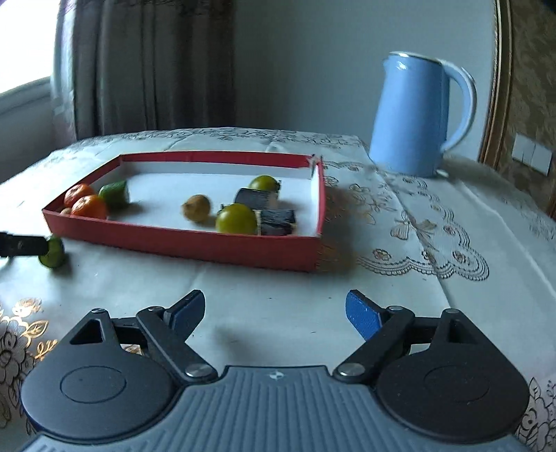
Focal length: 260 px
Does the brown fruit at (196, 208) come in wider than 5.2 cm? no
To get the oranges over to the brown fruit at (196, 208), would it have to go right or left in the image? right
